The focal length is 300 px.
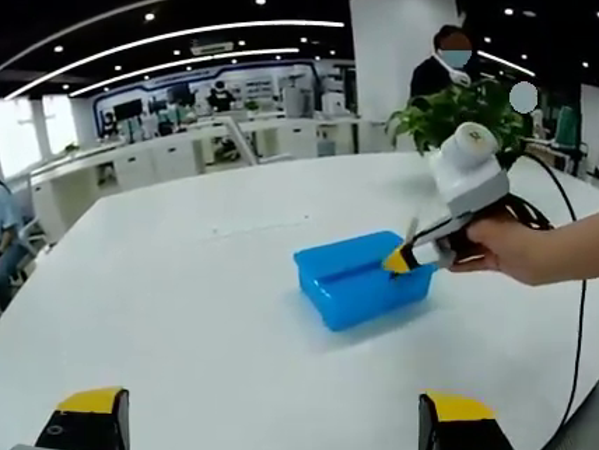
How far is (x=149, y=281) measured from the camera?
0.451m

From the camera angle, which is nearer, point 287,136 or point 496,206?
point 496,206

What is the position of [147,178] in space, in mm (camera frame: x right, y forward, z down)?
(-1423, 2504, -462)

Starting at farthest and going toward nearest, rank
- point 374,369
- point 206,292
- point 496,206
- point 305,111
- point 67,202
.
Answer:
1. point 305,111
2. point 67,202
3. point 206,292
4. point 374,369
5. point 496,206

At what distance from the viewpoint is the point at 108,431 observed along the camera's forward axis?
0.058m

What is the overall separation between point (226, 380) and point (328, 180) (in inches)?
28.36

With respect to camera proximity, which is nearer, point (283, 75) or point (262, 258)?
point (262, 258)

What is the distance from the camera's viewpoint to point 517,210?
243 millimetres

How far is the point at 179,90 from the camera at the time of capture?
4.772m

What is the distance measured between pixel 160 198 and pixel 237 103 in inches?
187.03

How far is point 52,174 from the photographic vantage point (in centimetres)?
232.2

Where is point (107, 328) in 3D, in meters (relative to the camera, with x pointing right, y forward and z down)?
(-0.278, 0.341, 0.147)

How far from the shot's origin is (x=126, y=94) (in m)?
4.711

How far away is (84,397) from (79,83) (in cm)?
676.5

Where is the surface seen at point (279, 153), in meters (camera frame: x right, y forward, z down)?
(-0.188, 2.782, -0.690)

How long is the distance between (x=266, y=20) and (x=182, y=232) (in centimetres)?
482.3

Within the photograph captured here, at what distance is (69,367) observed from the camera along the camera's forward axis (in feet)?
0.867

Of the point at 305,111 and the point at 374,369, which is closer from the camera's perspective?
the point at 374,369

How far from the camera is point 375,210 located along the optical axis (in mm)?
667

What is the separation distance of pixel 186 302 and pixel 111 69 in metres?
6.251

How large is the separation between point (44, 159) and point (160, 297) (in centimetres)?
597.8

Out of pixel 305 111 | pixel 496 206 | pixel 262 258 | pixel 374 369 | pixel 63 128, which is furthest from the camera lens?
pixel 63 128

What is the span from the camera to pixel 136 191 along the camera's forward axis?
995 mm
